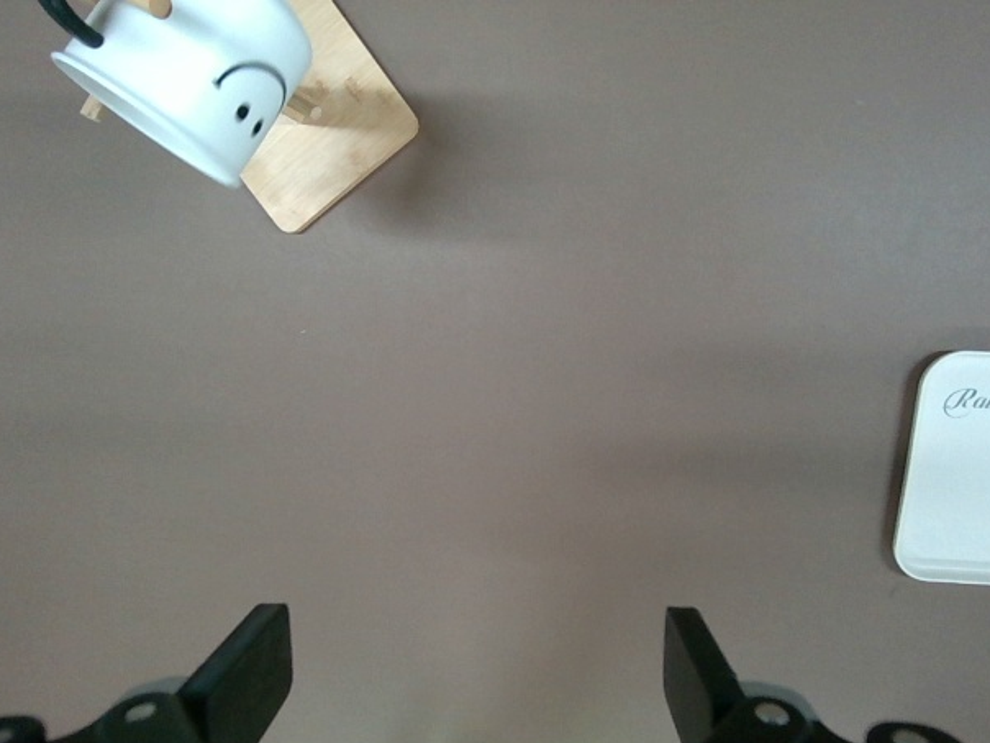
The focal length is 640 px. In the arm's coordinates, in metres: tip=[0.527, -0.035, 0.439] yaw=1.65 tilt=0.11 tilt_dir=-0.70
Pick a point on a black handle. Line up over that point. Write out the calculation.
Black handle: at (92, 36)
Spot straight below the gripper: (542, 389)
Offset right in the picture ~ -0.180 m
Offset up in the picture ~ 0.203 m
Picture right, in the arm's axes = (cos(yaw), sin(yaw)) = (cos(1.65), sin(1.65)) = (-0.079, 0.997)
Picture up, in the arm's axes = (-sin(yaw), cos(yaw)) = (-0.997, -0.079)
Move = offset right * picture right + offset up * picture up = -0.180 * (-0.079, 0.997) + 0.203 * (-0.997, -0.079) = (-0.188, -0.195) m
Goal = tip + move = (0.527, -0.035) + (-0.188, -0.195) = (0.339, -0.230) m
Distance to move = sqrt((-0.188)**2 + (-0.195)**2) = 0.271 m
Lined up before the move (within 0.02 m)? 0.271 >= 0.02, so no
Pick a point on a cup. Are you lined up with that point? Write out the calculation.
Cup: at (202, 77)
Spot straight below the gripper: (542, 389)
Offset right in the picture ~ -0.142 m
Offset up in the picture ~ 0.190 m
Picture right, in the arm's axes = (cos(yaw), sin(yaw)) = (cos(1.65), sin(1.65)) = (-0.079, 0.997)
Picture up, in the arm's axes = (-sin(yaw), cos(yaw)) = (-0.997, -0.079)
Move = offset right * picture right + offset up * picture up = -0.142 * (-0.079, 0.997) + 0.190 * (-0.997, -0.079) = (-0.178, -0.157) m
Goal = tip + move = (0.527, -0.035) + (-0.178, -0.157) = (0.349, -0.192) m
Distance to move = sqrt((-0.178)**2 + (-0.157)**2) = 0.237 m
Lined up (within 0.02 m)? 0.237 >= 0.02, so no
